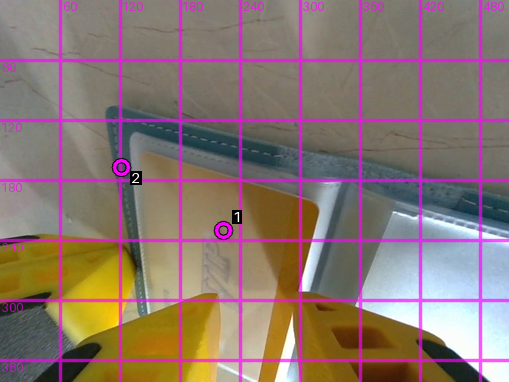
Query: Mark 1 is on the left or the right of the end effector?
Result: left
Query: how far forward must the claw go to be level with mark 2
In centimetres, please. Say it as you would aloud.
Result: three centimetres
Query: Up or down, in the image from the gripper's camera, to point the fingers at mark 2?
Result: up
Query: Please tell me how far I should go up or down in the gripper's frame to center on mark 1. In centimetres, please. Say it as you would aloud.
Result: two centimetres up
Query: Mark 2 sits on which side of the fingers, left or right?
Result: left
